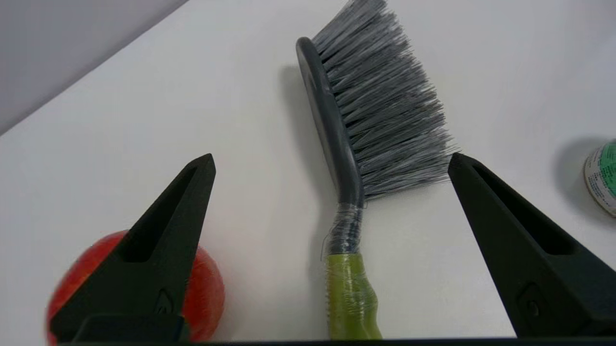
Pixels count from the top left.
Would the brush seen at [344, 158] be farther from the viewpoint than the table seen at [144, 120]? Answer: no
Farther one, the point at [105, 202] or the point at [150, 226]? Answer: the point at [105, 202]
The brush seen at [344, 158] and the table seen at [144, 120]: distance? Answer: 184 mm
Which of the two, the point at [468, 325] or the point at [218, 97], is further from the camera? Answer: the point at [218, 97]
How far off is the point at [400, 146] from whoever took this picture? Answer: 193 mm
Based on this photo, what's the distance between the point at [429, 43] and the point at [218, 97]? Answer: 187 mm
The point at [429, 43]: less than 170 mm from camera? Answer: no
